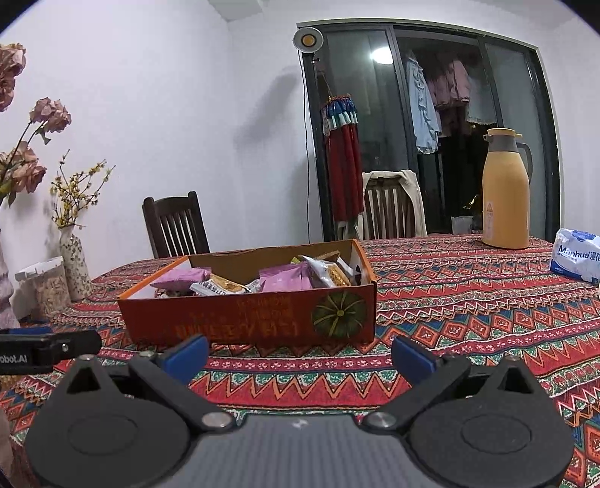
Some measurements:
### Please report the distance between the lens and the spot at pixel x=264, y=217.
212 centimetres

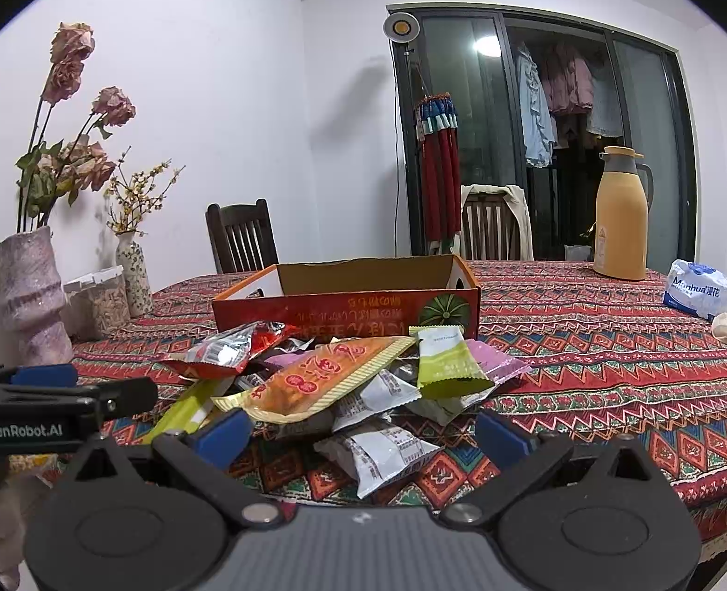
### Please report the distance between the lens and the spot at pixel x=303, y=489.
19 centimetres

